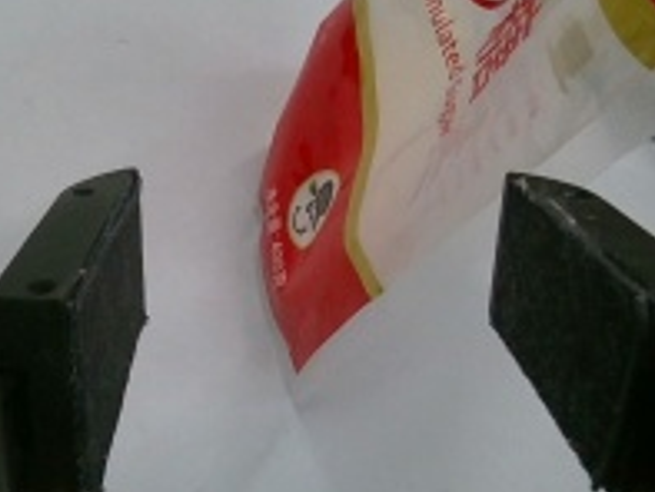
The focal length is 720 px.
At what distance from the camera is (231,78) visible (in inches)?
10.09

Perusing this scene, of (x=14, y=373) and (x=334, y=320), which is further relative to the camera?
(x=334, y=320)

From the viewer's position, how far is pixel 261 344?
0.213m

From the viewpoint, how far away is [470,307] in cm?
25.4

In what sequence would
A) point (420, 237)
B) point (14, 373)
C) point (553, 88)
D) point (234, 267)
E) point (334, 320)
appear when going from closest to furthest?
point (14, 373) → point (553, 88) → point (420, 237) → point (334, 320) → point (234, 267)

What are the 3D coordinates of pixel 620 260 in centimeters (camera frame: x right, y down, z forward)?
(3.1, 0.2, 8.2)

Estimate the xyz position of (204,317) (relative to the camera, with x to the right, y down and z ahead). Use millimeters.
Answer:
(-36, 21, 209)

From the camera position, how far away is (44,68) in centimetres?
22.4

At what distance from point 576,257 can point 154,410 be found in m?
0.134

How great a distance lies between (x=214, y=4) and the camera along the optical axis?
27.0cm

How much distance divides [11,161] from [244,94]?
0.087 metres

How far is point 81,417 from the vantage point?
0.246 feet

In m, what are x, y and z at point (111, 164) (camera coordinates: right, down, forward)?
(-0.068, -0.025, 0.219)

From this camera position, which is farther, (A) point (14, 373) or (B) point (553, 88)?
(B) point (553, 88)

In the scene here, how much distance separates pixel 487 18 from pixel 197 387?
0.120 meters

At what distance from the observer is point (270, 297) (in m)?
0.209

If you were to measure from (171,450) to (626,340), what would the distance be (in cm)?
13.8

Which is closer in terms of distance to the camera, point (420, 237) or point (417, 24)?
point (420, 237)

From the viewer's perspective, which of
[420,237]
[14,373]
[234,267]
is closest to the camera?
[14,373]

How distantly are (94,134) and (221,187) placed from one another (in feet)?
0.143

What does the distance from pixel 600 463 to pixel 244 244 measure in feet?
0.511

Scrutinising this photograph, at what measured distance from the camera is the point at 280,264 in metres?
0.201

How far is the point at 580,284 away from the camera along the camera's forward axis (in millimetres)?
87
